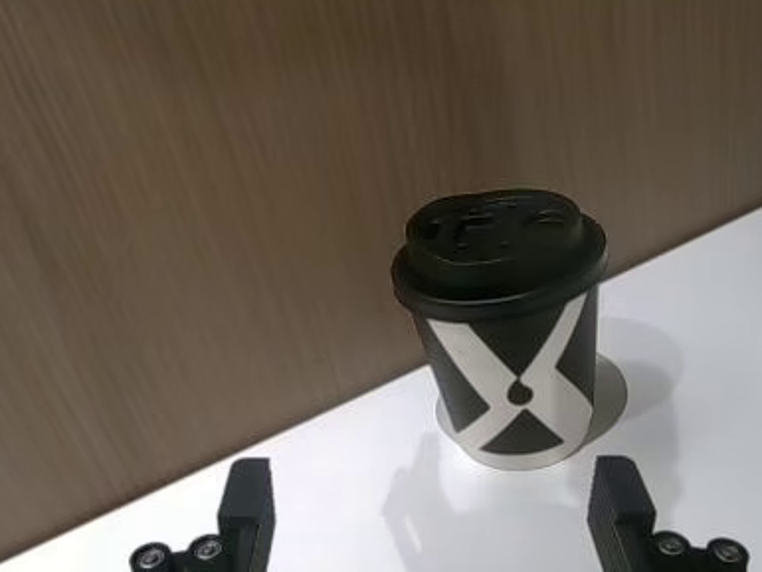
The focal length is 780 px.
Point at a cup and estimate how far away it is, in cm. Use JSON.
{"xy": [495, 270], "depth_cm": 29.3}
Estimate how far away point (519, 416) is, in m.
0.327
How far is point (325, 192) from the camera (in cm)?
37.7
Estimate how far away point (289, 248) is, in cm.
37.9
